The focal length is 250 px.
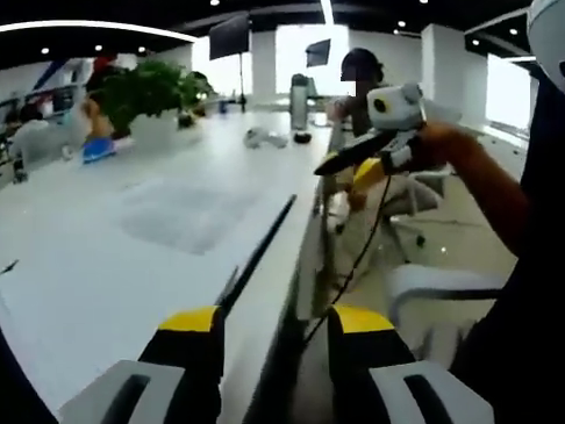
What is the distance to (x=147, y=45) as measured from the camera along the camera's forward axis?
4.575 metres

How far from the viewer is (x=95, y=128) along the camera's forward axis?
3.141 feet

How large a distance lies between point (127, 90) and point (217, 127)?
22.60 inches

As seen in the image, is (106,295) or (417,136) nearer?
(106,295)

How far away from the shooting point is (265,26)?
424.5 cm

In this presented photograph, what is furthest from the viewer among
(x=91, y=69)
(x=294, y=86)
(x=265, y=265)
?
(x=91, y=69)

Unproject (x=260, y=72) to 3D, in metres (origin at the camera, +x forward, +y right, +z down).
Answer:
(4.745, -0.443, -3.036)

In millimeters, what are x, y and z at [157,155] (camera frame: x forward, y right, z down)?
(649, -369, -168)

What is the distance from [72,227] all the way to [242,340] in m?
0.316

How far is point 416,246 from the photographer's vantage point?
1.522 m

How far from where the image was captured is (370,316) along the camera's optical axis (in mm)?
95

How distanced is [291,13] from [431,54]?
3.037m

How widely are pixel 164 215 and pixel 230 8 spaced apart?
17.848 feet

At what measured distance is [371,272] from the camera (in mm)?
1332

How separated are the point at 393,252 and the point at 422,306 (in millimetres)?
463

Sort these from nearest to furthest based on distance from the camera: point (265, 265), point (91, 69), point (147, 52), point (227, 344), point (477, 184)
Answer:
1. point (227, 344)
2. point (265, 265)
3. point (477, 184)
4. point (91, 69)
5. point (147, 52)

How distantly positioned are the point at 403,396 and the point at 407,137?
1.054ft

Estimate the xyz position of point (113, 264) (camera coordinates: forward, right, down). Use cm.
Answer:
(20.9, -17.6, 5.6)

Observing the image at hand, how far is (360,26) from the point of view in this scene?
408.3 centimetres

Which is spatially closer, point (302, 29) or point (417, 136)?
point (417, 136)

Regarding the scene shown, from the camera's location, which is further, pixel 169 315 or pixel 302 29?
pixel 302 29

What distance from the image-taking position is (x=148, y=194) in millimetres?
367

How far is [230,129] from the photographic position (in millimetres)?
1009
